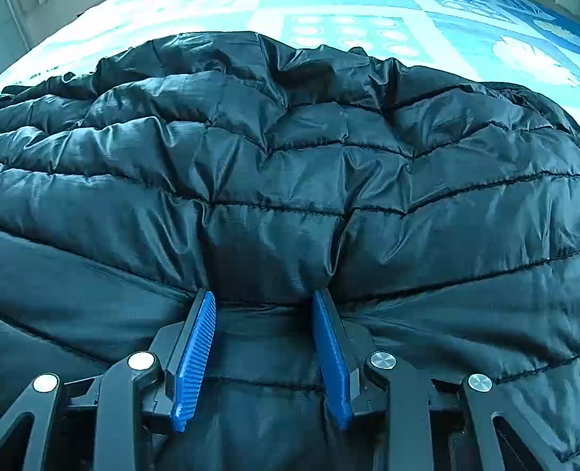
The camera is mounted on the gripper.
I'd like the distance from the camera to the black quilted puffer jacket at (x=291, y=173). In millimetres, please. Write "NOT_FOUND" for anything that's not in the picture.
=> The black quilted puffer jacket at (x=291, y=173) sits about 126 mm away.
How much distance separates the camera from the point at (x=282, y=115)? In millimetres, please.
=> I'd estimate 146 mm.
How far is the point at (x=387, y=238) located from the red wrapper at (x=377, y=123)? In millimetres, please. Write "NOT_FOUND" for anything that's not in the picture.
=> NOT_FOUND
